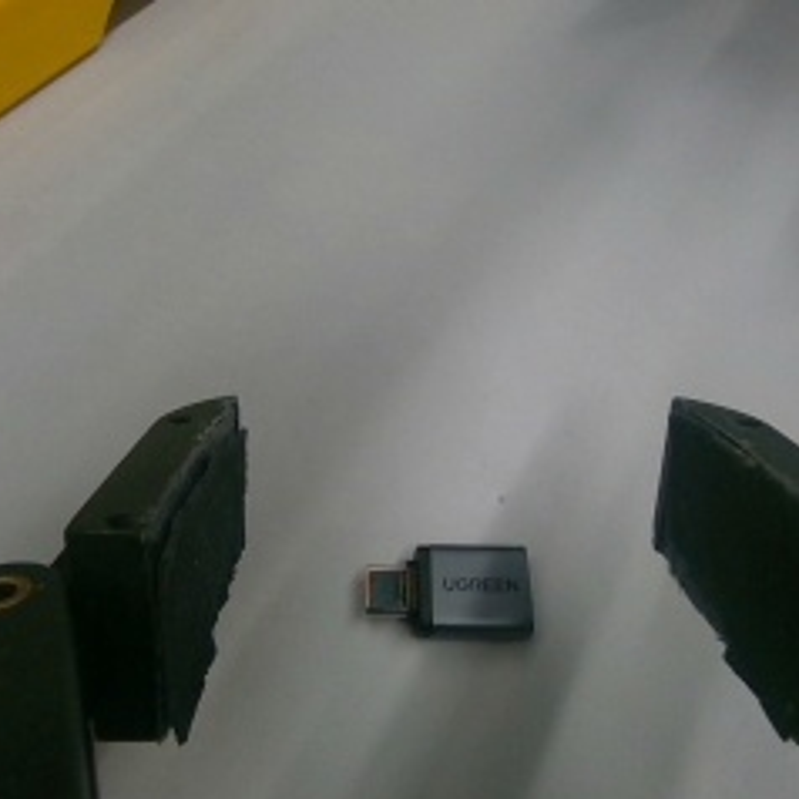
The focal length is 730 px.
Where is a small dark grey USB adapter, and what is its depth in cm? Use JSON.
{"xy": [461, 589], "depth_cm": 11.8}
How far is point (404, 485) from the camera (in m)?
0.136
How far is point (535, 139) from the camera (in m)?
0.188
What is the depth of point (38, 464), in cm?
13.3
